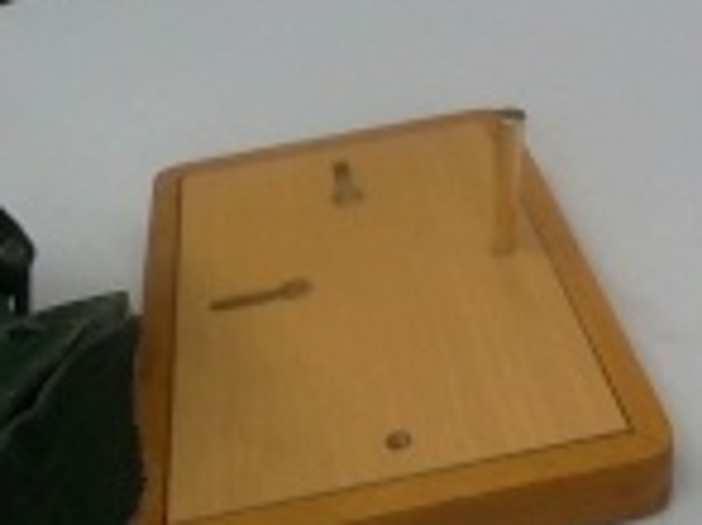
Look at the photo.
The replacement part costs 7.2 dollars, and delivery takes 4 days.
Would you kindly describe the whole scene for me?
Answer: A light brown wooden board with a darker raised border lies on a plain pale surface. A slim rod stands near one corner, and there are a few small dark features on its face. Something dark green is partly visible at the left edge.
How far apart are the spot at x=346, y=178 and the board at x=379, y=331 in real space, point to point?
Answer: Somewhere around 3.2 inches.
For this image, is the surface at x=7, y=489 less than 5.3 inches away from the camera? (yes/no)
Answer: yes
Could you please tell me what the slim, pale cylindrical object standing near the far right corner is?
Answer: An upright peg
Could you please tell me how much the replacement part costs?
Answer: The replacement part costs 7.2 dollars.
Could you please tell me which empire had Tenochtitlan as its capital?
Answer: The Aztec Empire
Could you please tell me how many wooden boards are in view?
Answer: There is one wooden board in view.
